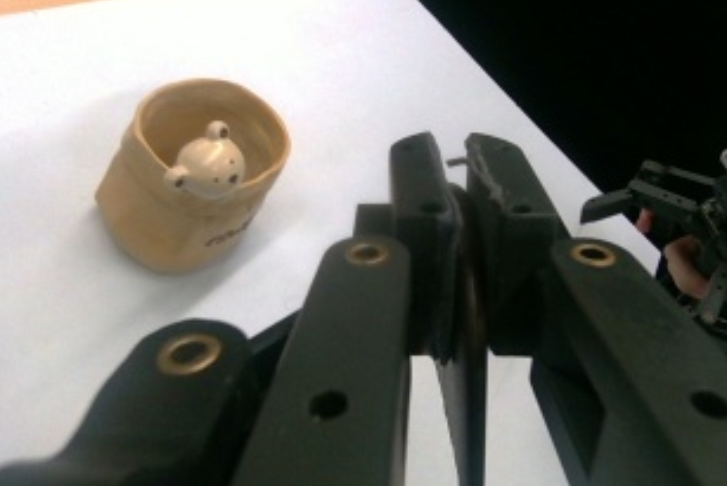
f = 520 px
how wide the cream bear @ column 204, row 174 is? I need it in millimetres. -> Just about 28 millimetres.
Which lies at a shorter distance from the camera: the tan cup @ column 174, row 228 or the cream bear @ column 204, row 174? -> the cream bear
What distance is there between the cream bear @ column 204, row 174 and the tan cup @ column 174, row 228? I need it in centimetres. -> 5.1 centimetres or so.
